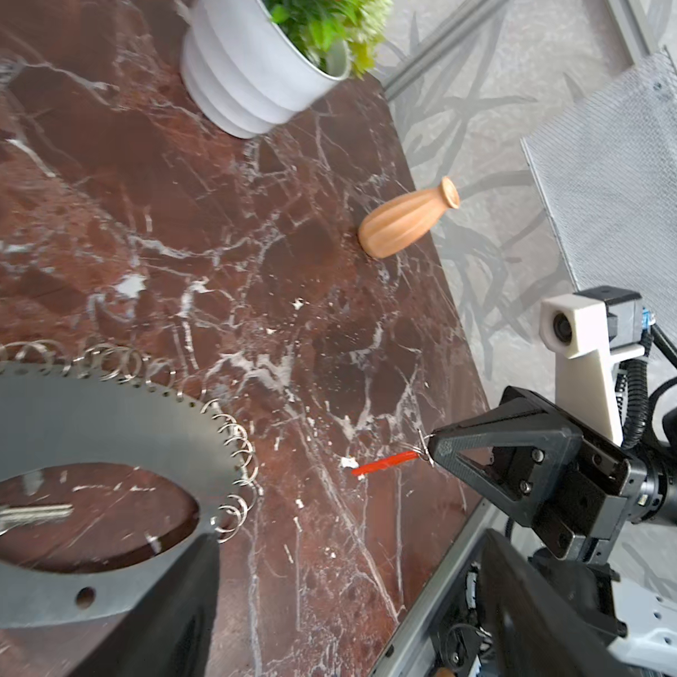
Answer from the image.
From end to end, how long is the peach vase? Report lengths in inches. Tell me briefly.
Roughly 5.1 in.
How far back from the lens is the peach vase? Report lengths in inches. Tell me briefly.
The peach vase sits about 18.1 in away.
